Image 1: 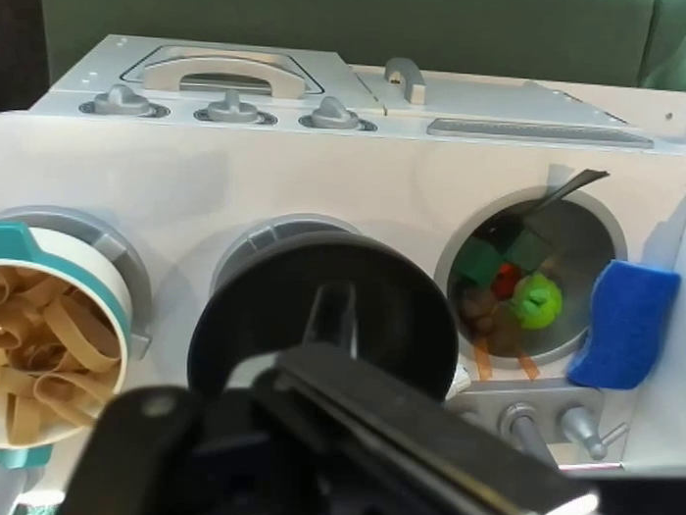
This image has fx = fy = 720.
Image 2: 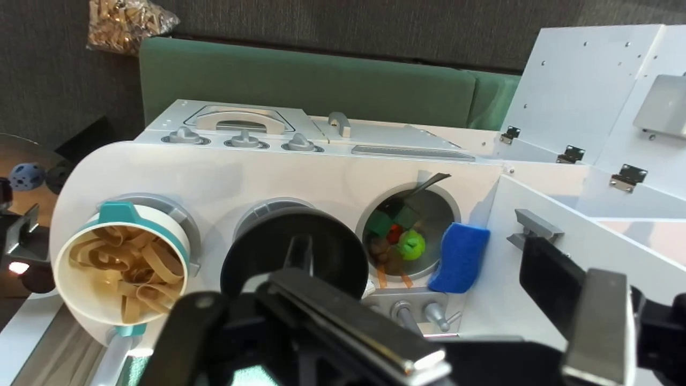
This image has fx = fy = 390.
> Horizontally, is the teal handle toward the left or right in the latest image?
left
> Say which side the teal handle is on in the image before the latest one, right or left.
left
